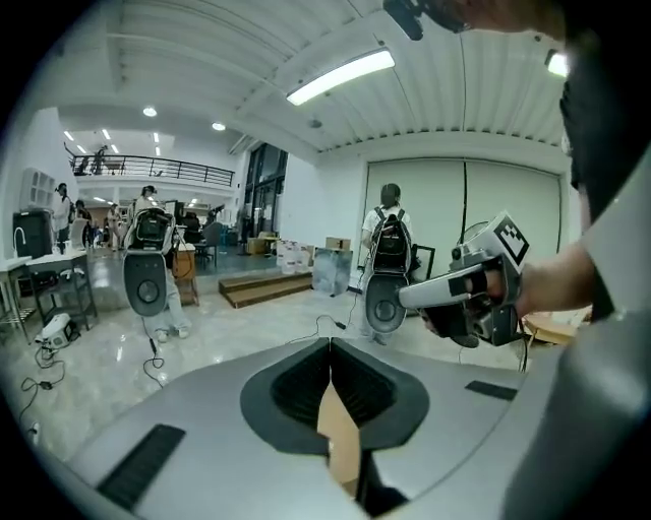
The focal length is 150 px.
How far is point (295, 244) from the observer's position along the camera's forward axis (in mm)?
3159

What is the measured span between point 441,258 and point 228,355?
2995 millimetres

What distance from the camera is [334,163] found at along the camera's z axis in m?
3.022

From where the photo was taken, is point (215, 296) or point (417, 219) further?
point (417, 219)

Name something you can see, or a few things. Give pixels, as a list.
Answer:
- backpack (389, 238)

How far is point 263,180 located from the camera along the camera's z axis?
201.62 inches

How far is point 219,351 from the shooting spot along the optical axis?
3.429ft

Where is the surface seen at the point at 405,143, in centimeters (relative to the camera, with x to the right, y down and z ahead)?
(130.6, -197.7, 205.2)

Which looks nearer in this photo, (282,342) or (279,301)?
(282,342)

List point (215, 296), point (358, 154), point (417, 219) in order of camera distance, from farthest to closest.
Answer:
point (358, 154) > point (417, 219) > point (215, 296)

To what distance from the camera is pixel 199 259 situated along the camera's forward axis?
2.795 meters

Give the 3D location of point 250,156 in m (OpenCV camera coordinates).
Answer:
(-3.554, -4.836, 5.895)

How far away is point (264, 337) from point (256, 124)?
314.4 centimetres

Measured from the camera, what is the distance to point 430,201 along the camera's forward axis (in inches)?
84.98

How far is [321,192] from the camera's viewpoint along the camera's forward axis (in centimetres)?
330.5

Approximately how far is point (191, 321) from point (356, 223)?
2.945 meters

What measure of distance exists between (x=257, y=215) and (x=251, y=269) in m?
3.703

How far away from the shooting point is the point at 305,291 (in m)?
2.705
